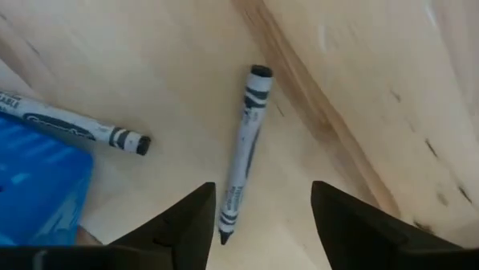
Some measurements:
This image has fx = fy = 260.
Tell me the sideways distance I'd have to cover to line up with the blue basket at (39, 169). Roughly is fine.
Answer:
Left: 9 centimetres
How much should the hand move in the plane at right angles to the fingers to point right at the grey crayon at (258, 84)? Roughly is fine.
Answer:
Left: 0 centimetres, up: 4 centimetres
